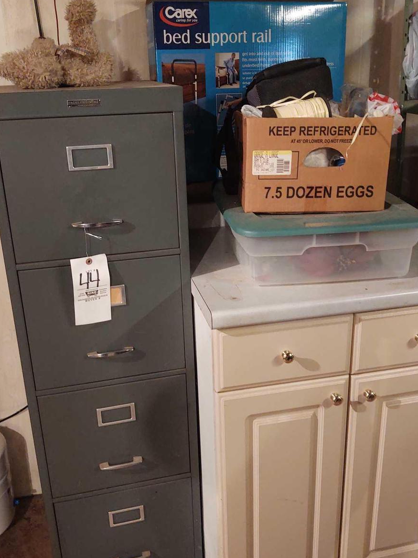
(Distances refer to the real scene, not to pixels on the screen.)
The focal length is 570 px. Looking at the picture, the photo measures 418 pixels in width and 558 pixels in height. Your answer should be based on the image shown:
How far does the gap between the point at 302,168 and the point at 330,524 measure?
925mm

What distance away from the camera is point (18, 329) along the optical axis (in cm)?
137

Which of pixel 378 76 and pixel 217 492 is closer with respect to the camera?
pixel 217 492

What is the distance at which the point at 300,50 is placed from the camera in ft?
5.55

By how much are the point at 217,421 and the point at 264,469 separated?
0.19m

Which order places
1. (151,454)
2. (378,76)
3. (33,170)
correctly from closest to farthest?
1. (33,170)
2. (151,454)
3. (378,76)

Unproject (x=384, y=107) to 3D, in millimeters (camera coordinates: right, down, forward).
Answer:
(408, -398, 1326)

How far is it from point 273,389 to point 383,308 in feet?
1.04

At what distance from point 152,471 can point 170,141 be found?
34.7 inches

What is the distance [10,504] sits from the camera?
1886mm

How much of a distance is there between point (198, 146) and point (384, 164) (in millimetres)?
588

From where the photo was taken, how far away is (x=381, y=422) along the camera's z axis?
1432mm

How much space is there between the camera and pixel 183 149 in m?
1.32

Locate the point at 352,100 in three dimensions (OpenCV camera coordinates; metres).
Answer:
(0.36, -0.45, 1.44)

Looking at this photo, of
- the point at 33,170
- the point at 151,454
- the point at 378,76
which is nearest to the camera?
the point at 33,170

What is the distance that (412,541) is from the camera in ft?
5.21

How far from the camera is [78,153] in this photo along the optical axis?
4.15 feet

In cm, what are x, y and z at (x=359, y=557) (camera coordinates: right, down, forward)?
(41, 76, 156)

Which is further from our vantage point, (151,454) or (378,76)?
(378,76)

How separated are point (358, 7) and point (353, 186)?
77 cm

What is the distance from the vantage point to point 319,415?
4.55 feet

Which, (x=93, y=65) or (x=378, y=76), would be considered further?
(x=378, y=76)

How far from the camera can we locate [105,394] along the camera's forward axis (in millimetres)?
1465
